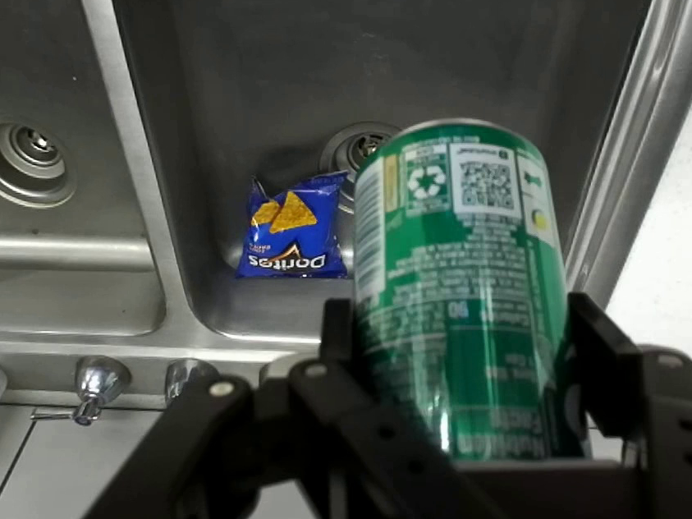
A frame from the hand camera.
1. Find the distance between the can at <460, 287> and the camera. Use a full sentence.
The camera is separated from the can at <460, 287> by 13.6cm.
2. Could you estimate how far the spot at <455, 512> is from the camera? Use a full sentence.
From the lens, the spot at <455, 512> is about 7.6cm away.
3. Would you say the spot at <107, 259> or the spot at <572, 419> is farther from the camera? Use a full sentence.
Between the spot at <107, 259> and the spot at <572, 419>, the one lying at greater depth is the spot at <107, 259>.
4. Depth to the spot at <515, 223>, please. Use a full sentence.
Seen from the camera, the spot at <515, 223> lies at a depth of 14.6cm.
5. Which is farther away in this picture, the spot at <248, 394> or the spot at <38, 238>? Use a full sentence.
Of the spot at <248, 394> and the spot at <38, 238>, the one farther from the camera is the spot at <38, 238>.
